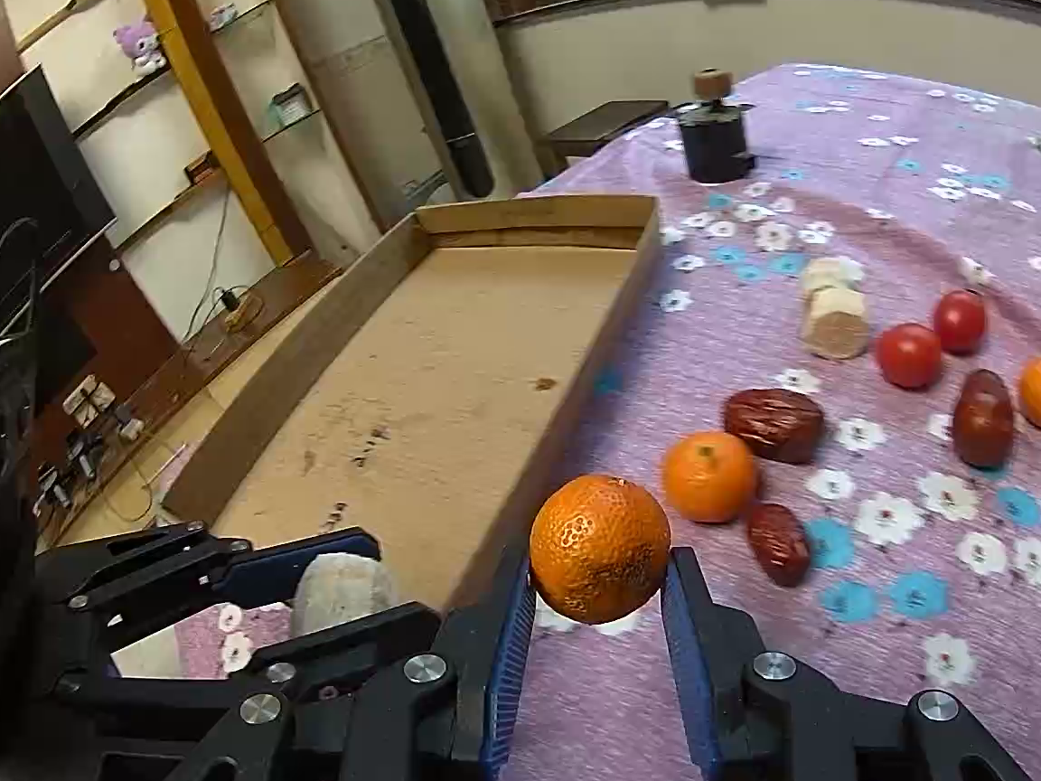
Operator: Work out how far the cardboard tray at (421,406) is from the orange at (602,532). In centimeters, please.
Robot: I get 21.4 cm.
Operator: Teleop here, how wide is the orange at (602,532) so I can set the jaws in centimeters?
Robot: About 2.9 cm.
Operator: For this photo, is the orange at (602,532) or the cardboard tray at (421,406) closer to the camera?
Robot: Going with the orange.
